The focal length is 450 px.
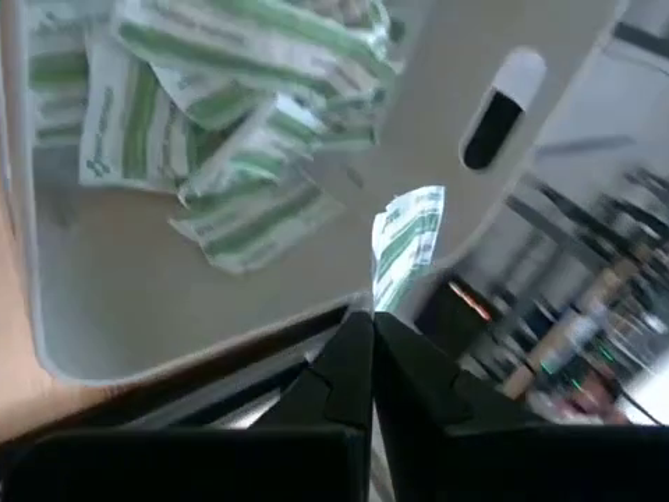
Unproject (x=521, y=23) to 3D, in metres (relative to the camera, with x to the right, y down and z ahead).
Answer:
(0.078, -0.095, 0.187)

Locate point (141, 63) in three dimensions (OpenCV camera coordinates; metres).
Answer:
(-0.054, -0.053, 0.126)

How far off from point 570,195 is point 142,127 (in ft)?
11.43

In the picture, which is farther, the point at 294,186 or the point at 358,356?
the point at 294,186

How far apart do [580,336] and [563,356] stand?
0.17 metres

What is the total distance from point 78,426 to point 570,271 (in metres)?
3.19

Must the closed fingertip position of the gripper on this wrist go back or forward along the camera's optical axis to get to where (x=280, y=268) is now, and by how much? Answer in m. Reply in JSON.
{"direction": "forward", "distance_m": 0.048}

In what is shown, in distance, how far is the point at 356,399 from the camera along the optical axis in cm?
6.4

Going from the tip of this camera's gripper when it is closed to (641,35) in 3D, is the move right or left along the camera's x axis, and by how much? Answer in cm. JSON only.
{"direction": "right", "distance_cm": 150.4}

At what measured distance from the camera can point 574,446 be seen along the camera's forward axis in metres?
0.04

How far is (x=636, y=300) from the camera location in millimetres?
3033

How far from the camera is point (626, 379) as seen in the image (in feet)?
10.24

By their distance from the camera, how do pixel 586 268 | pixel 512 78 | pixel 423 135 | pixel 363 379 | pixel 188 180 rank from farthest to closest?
pixel 586 268, pixel 423 135, pixel 512 78, pixel 188 180, pixel 363 379

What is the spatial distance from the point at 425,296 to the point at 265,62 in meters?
3.15

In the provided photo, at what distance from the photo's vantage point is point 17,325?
181mm

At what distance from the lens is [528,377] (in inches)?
118.04

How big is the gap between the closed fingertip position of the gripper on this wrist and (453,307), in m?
3.12

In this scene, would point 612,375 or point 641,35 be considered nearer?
point 641,35

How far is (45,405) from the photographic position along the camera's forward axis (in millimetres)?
221

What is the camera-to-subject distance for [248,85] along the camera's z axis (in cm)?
14.8

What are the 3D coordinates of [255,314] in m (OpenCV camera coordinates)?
(-0.024, 0.019, 0.137)

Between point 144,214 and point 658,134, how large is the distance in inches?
146.25

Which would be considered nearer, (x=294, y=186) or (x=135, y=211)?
(x=135, y=211)

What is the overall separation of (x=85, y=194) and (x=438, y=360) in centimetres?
13.3

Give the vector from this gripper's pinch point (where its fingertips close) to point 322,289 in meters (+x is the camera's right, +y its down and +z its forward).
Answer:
(-0.014, -0.005, 0.048)

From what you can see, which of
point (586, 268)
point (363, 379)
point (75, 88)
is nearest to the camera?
point (363, 379)

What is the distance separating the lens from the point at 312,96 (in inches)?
6.60
